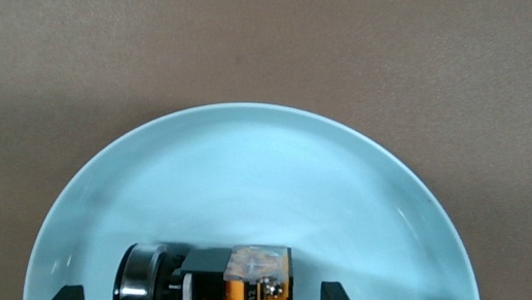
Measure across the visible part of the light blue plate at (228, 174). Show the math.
Actual span: about 16.7 cm
Edges: (35, 243), (461, 243)
Apparent span = 461 - 35 = 426 px
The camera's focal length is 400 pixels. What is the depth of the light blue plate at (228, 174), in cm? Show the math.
Depth = focal length * actual span / apparent span = 400 * 16.7 / 426 = 15.7 cm
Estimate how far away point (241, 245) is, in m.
0.174
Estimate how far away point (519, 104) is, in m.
0.161
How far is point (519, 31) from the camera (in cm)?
15.9
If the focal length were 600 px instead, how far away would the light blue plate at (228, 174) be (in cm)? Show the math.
Depth = focal length * actual span / apparent span = 600 * 16.7 / 426 = 23.5 cm
